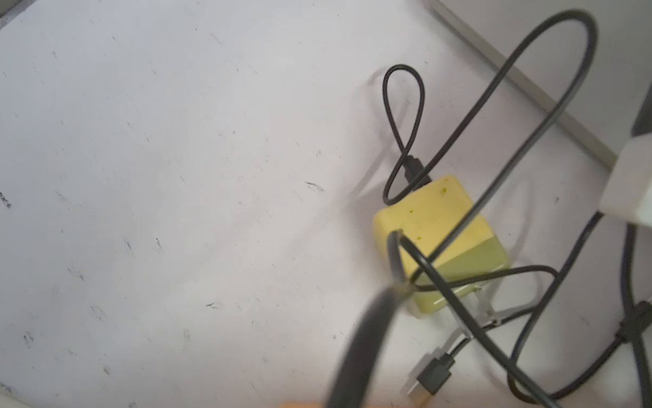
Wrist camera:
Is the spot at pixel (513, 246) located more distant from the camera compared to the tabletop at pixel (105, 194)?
No.

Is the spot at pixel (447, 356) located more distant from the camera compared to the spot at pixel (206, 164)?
No.

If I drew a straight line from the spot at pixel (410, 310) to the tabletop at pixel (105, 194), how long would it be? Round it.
Roughly 7 in.

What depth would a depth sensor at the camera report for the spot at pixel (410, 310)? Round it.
Roughly 6 in.

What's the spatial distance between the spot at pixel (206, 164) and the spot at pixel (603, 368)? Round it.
Roughly 8 in.

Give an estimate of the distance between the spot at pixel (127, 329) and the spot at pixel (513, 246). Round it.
Roughly 7 in.

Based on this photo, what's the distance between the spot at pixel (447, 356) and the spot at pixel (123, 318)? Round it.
Roughly 6 in.

